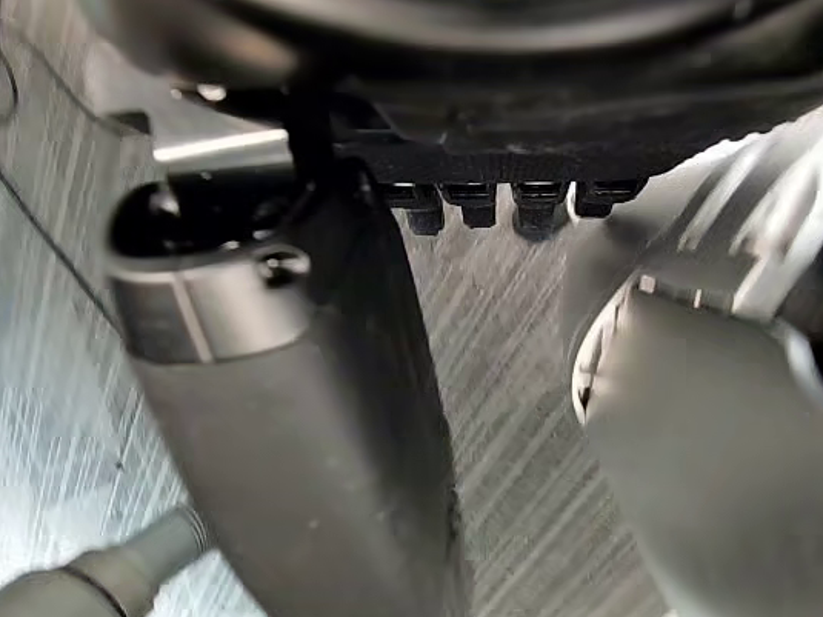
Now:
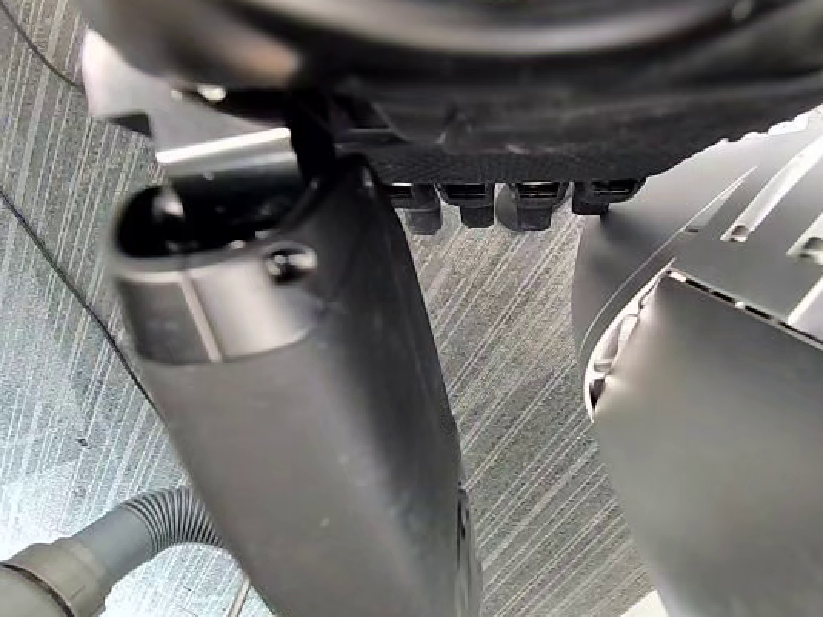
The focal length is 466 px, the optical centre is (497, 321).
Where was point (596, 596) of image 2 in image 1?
[630, 605]
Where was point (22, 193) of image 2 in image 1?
[59, 226]
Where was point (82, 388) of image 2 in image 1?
[118, 412]
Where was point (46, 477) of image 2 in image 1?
[84, 501]
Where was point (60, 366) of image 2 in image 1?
[97, 392]
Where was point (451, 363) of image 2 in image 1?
[474, 373]
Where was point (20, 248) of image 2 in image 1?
[58, 279]
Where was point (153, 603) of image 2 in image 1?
out of view
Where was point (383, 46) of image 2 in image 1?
on the gripper
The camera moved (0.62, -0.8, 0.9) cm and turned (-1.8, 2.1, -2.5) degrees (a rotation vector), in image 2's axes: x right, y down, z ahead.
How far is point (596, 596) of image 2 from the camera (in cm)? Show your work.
Same point in image 1: (630, 605)
Lens distortion: small
Without the rotation = (630, 605) rotated by (1.8, -2.1, 2.5) degrees = (598, 588)
Parallax in y = 588 - 596 = -8 px, too small to triangulate
Estimated depth ≈ 82.7 cm
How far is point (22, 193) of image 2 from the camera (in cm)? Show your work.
Same point in image 1: (59, 226)
Lens distortion: small
Without the rotation = (59, 226) rotated by (1.8, -2.1, 2.5) degrees = (27, 187)
Parallax in y = 187 - 193 = -6 px, too small to triangulate
Estimated depth ≈ 69.8 cm
